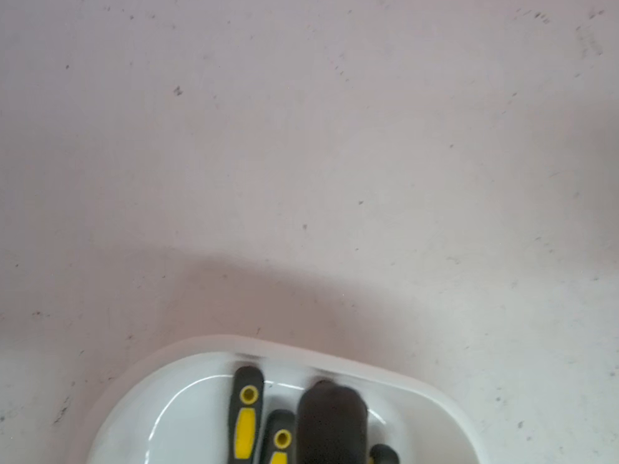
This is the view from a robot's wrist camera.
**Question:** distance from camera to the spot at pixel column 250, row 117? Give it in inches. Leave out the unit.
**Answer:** 9.5

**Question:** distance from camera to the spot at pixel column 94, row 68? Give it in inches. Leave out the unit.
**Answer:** 9.1

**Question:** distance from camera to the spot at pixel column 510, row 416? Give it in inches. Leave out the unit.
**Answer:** 9.2

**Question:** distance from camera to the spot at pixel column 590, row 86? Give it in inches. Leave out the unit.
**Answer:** 11.7

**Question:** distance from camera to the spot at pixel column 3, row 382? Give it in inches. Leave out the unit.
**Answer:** 7.5

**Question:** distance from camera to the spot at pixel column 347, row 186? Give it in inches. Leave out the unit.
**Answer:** 9.6

